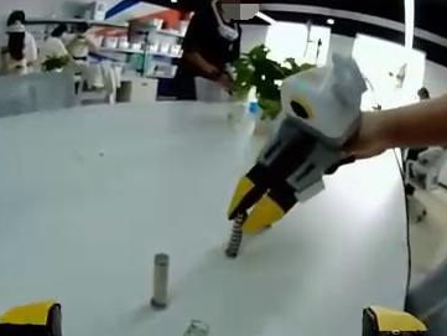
Prompt: distance camera the seated spring located at (235, 240)
In feet, please.
Response: Around 0.9 feet.

Prompt: Which is closest to the camera between the spot at (423, 196) and the spot at (290, 128)?
Response: The spot at (290, 128).

Prompt: the spot at (120, 82) vs the spot at (139, 186), which is further away
Response: The spot at (120, 82).

Prompt: distance camera the spot at (415, 236)
In feet, please.
Response: Around 7.2 feet.

Prompt: Estimate depth: the spot at (196, 171). In feet, please.
Response: Around 1.7 feet.

Prompt: How far back from the lens is the spot at (429, 207)? In feet, please.
Response: Around 10.1 feet.

Prompt: Compute the norm of the vector from the seated spring located at (235, 240) to the spot at (196, 171). In feet, please.
Response: Around 0.8 feet.

Prompt: how far apart the spot at (429, 207) and the spot at (120, 82)
In feet, please.
Response: Around 15.1 feet.

